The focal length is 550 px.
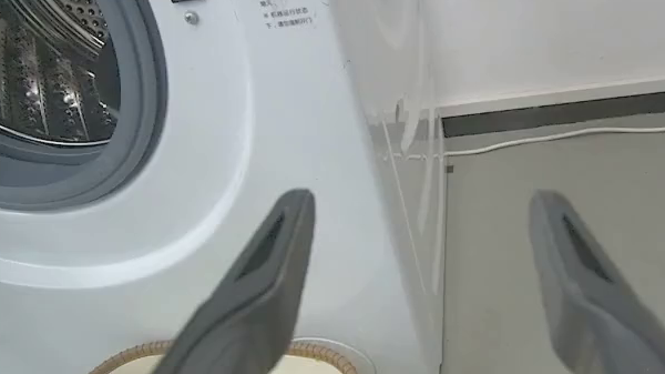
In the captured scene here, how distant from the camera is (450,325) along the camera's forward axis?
67.4 cm

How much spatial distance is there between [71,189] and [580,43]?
0.73 metres

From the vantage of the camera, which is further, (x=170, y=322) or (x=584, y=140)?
(x=584, y=140)

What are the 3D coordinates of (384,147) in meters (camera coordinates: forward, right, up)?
(0.419, 0.040, 0.032)

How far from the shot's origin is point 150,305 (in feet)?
1.78

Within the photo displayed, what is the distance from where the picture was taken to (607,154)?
0.83 m

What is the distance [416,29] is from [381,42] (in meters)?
0.26

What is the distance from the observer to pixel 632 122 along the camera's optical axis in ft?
2.80

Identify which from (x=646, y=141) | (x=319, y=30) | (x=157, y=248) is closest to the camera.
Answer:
(x=319, y=30)

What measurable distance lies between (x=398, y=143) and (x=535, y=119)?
52.4 centimetres

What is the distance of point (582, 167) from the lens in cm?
82.0

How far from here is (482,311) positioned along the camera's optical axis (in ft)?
2.21

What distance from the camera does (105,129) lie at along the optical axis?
0.70 meters

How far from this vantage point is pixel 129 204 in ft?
1.62

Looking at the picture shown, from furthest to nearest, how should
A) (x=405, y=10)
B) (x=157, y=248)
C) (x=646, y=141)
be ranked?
(x=646, y=141) > (x=405, y=10) > (x=157, y=248)

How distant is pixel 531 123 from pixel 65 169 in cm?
70.9

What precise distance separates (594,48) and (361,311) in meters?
0.60

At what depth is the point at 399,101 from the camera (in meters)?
0.51

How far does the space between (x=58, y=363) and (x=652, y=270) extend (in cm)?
70.9

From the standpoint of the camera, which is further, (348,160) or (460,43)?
(460,43)

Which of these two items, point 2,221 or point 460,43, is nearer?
point 2,221

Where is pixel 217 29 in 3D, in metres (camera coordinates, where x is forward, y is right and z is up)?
(0.370, -0.075, 0.105)

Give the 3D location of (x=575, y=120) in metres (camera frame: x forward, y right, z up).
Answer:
(0.886, 0.417, 0.116)
